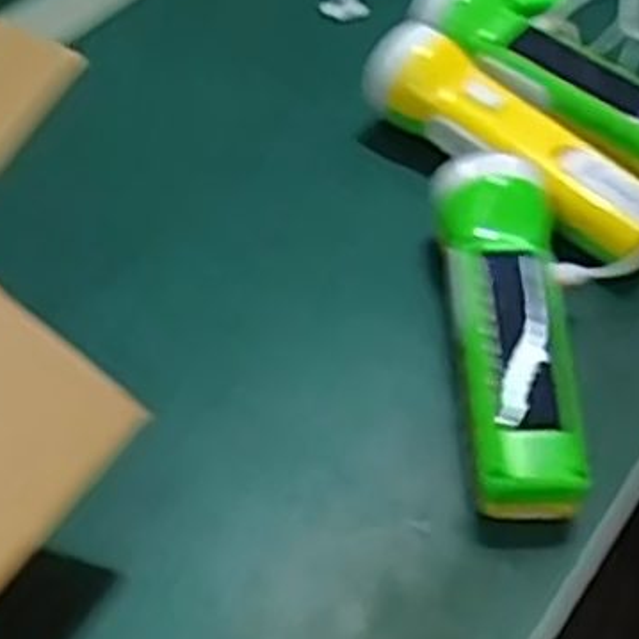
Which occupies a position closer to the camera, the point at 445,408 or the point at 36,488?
the point at 36,488

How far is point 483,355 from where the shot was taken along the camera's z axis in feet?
1.517

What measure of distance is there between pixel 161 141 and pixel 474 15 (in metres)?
0.222

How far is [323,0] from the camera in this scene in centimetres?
67.1

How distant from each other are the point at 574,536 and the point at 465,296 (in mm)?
110

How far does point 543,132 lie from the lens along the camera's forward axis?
1.810ft

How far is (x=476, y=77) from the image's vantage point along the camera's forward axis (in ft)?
1.849

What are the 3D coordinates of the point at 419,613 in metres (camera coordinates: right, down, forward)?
(0.038, 0.112, 0.428)

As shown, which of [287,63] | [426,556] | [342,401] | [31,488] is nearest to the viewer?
[31,488]

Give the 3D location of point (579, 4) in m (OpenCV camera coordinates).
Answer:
(0.149, -0.181, 0.633)

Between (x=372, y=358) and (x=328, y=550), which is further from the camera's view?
(x=372, y=358)

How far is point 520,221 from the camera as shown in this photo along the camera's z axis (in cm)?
49.9

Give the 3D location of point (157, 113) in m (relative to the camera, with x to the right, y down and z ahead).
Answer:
(-0.104, -0.133, 0.726)

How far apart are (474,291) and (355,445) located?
84 millimetres

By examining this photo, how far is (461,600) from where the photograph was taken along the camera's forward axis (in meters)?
0.433

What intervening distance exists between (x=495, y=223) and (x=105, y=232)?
0.265 meters

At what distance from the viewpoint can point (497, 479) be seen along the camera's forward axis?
0.432 meters

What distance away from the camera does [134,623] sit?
0.429 meters

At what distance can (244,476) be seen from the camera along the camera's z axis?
18.49 inches

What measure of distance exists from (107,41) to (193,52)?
0.064 metres

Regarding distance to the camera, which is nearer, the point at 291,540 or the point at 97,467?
the point at 97,467

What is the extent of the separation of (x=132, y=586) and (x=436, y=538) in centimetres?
12.0

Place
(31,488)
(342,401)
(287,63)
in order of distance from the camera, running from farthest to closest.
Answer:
(287,63) > (342,401) > (31,488)
